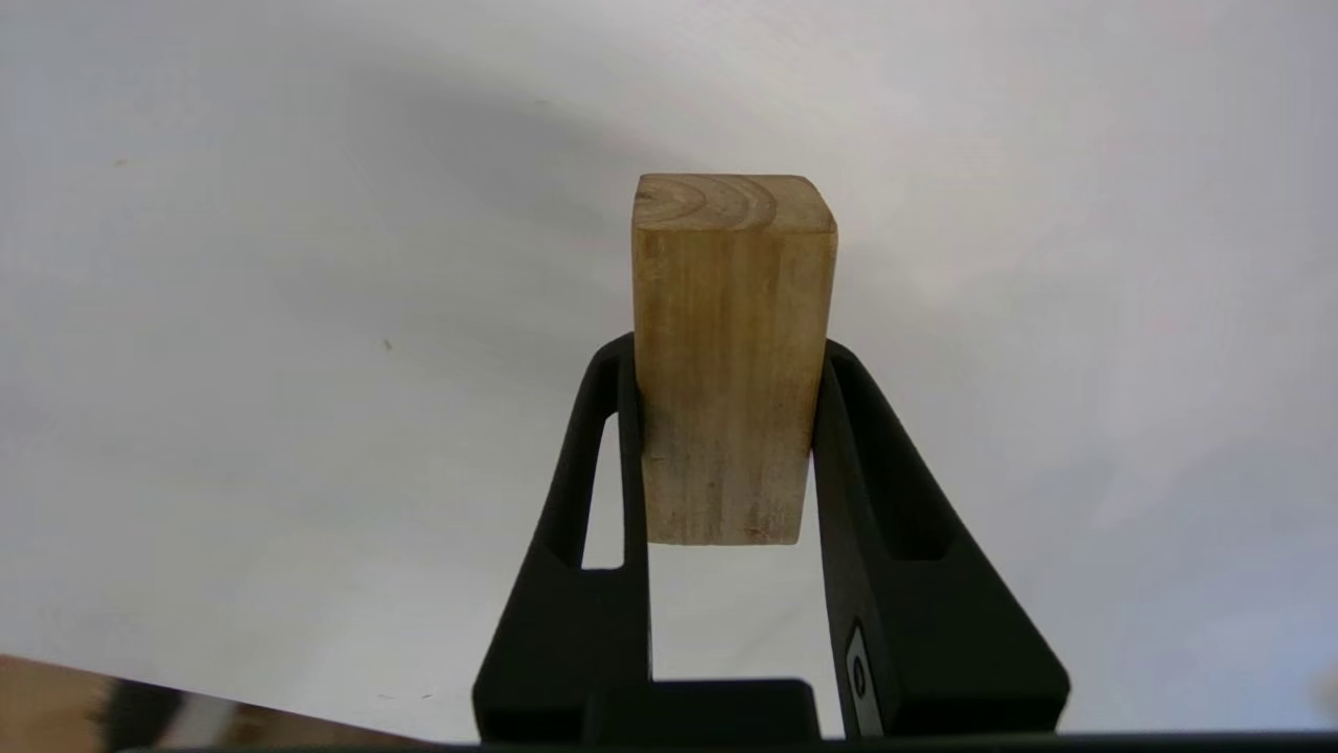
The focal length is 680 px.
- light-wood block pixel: (733,313)
